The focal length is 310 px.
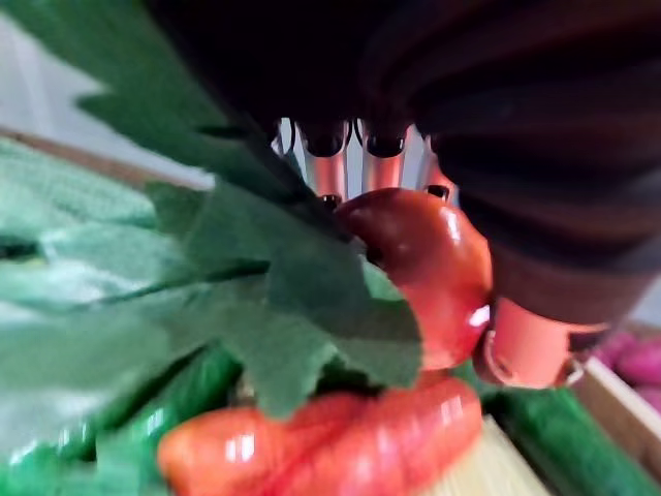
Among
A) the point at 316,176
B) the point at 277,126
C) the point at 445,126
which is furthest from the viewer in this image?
the point at 316,176

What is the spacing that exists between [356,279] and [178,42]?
7.2cm

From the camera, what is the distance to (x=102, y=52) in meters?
0.065

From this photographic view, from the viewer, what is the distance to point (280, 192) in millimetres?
98

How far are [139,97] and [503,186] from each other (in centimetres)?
8.3

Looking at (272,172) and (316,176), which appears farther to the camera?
(316,176)

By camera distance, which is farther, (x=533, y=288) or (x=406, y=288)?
(x=406, y=288)

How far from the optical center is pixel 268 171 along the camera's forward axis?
92 millimetres

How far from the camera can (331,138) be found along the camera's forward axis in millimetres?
112

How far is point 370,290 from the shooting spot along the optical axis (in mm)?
97

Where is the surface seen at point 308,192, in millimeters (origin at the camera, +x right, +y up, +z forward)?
(-10, 20, 98)

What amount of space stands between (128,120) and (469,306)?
0.106 m

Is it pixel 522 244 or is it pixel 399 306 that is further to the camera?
pixel 399 306

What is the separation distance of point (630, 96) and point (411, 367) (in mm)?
80

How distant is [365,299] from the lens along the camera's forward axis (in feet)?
0.320

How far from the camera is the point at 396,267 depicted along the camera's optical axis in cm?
9.9

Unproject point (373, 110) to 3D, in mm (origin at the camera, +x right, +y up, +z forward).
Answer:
(8, 34, 72)

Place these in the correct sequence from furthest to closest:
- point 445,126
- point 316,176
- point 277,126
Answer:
point 316,176 > point 277,126 > point 445,126

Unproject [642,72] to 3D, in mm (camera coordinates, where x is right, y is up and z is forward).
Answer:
(35, 21, 36)

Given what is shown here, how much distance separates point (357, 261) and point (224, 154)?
1.95 inches

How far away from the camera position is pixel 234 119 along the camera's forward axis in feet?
0.253

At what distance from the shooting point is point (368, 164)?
0.125 meters

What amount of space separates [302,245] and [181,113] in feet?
0.160
